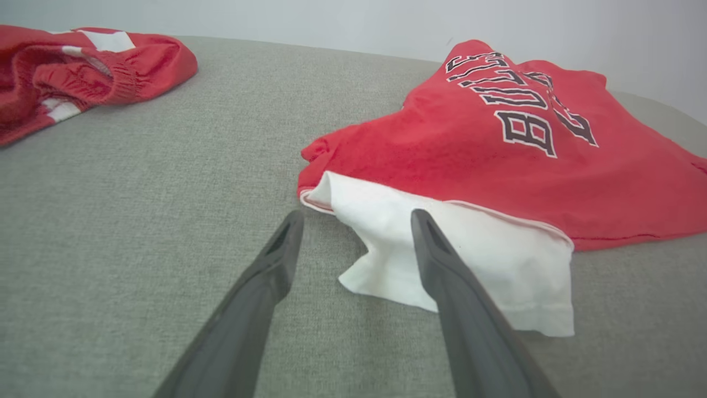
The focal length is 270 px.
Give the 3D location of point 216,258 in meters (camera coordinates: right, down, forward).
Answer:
(-0.075, 0.026, 0.144)

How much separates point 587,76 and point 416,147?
14.64 inches

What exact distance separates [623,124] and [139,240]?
456 millimetres

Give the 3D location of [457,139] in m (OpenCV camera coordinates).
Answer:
(0.068, -0.048, 0.176)

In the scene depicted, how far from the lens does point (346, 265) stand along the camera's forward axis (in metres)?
0.150

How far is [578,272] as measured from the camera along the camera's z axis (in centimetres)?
16.5

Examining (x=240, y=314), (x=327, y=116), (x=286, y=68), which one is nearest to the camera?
(x=240, y=314)

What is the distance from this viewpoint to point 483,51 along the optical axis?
11.43 inches

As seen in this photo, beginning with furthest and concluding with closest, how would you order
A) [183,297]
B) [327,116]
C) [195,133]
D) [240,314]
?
[327,116] > [195,133] > [183,297] > [240,314]

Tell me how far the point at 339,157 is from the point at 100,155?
0.550ft

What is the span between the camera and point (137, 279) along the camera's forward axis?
0.435 feet

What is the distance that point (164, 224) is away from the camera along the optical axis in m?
0.151

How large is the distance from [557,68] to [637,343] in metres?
0.375

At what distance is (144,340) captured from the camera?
11.9 centimetres

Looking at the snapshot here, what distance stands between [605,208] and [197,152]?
0.303 metres

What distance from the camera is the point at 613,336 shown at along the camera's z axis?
0.481 feet

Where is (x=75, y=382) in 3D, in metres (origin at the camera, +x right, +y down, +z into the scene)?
(-0.121, 0.075, 0.107)

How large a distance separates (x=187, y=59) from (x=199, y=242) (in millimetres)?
202

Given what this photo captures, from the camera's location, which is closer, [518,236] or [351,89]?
[518,236]

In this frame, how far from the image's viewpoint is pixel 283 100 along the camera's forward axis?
9.47 inches

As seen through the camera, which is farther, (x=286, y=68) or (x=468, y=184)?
(x=286, y=68)

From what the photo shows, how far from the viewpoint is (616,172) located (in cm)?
21.2

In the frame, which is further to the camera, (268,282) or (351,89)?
(351,89)
